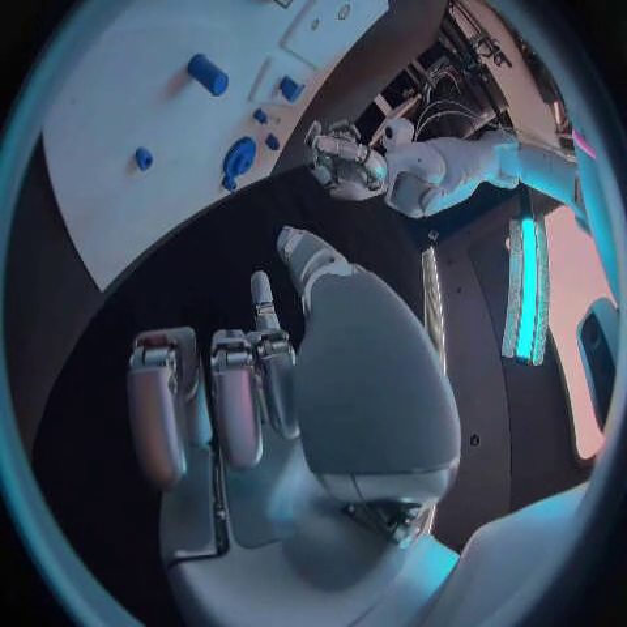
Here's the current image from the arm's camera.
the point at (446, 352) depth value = 1.34 meters
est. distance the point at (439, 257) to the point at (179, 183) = 2.71 meters
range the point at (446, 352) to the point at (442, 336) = 0.16 meters
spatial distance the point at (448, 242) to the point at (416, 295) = 1.10 meters
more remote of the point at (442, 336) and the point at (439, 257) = the point at (439, 257)
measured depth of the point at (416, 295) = 1.71 meters
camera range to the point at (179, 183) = 0.16 meters
